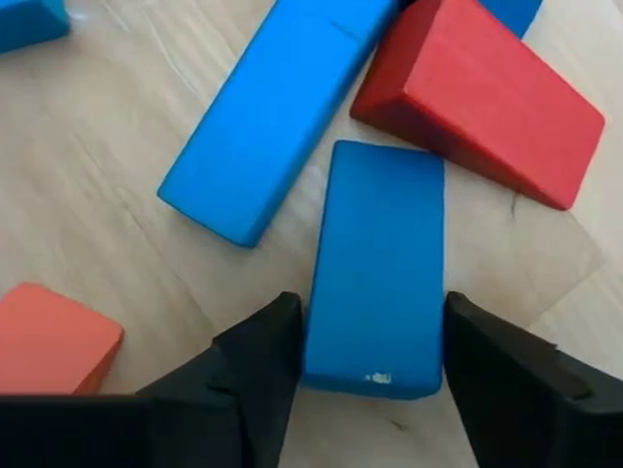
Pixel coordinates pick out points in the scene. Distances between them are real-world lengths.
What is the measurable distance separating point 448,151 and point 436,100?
1.9 centimetres

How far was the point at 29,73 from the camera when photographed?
112mm

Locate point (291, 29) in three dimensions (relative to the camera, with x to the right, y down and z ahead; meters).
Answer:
(-0.005, -0.047, 0.098)

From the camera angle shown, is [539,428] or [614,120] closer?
[539,428]

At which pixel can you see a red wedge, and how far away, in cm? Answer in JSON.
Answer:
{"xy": [480, 96], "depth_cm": 9.2}

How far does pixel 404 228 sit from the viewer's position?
3.90 inches

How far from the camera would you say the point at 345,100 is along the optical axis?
4.38 inches

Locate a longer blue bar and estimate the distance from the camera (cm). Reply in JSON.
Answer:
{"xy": [284, 111], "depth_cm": 9.7}

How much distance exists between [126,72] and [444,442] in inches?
5.02

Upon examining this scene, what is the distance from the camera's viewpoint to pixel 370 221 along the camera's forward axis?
0.099 meters

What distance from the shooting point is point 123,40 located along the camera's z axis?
112mm

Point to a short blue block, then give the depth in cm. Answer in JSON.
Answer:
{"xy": [379, 265], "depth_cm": 9.6}

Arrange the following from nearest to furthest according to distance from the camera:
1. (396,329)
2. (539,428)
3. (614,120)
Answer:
(539,428)
(396,329)
(614,120)

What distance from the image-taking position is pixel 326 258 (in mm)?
96

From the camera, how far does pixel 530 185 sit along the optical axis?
103 mm

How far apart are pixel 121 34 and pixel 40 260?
6.2 cm

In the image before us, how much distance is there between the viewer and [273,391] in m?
0.075

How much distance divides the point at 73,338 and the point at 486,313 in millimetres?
96

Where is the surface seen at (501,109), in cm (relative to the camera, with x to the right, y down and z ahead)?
(4.4, -2.9, 9.5)

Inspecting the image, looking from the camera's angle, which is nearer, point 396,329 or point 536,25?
point 396,329
